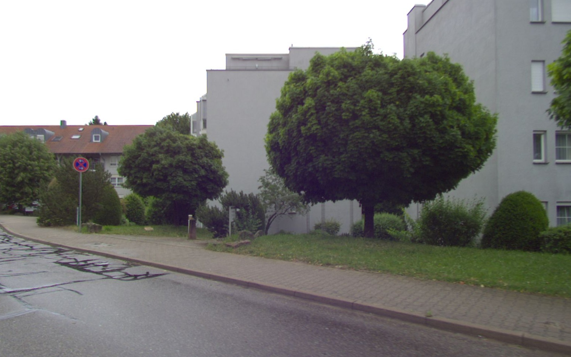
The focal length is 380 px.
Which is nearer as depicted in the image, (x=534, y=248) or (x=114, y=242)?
(x=534, y=248)

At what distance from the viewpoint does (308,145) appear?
1070 cm

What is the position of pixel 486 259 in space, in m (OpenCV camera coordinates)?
(4.03, 1.59, 7.95)

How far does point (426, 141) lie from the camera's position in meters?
10.1

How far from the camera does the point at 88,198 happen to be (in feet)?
63.5

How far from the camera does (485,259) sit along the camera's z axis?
26.8ft

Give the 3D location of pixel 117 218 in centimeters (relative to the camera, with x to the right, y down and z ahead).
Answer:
(-1104, 253, 2367)

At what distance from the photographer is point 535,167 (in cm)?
1550

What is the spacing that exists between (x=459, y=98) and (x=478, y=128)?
0.91 m

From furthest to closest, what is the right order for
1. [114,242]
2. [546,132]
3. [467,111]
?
[546,132] > [114,242] > [467,111]

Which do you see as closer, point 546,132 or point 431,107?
point 431,107

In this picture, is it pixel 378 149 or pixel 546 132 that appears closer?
pixel 378 149

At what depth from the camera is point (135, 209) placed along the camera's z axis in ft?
101

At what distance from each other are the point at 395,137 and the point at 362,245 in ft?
9.08

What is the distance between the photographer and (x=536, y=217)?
1166 cm

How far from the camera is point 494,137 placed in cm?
1174

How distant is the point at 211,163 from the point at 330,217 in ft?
45.6

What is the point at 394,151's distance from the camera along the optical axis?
9.97 m

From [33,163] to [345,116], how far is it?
1243 inches

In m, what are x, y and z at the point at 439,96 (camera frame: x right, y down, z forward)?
(3.84, -1.99, 9.86)

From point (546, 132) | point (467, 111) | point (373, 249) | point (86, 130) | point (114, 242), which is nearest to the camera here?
point (373, 249)

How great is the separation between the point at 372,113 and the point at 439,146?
1.96m

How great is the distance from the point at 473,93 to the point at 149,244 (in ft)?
32.8
